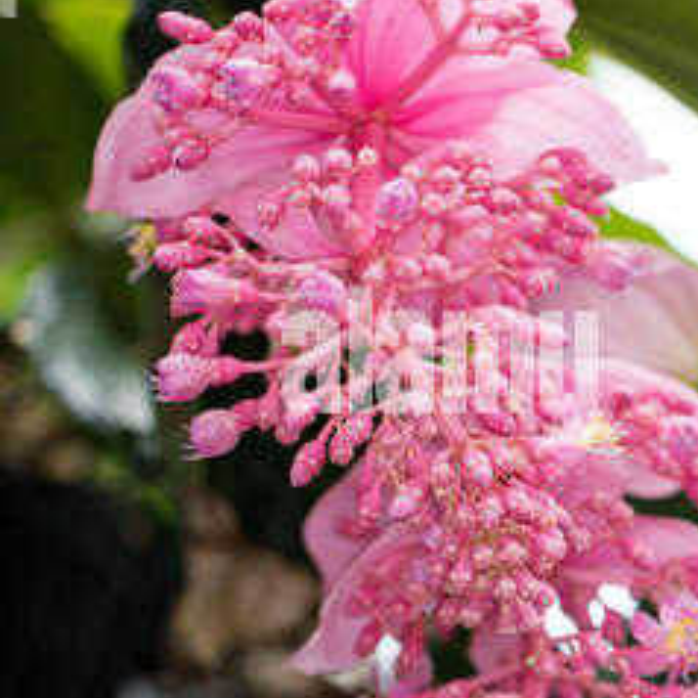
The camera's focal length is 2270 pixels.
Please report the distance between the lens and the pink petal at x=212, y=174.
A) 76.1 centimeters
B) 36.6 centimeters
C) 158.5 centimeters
A)

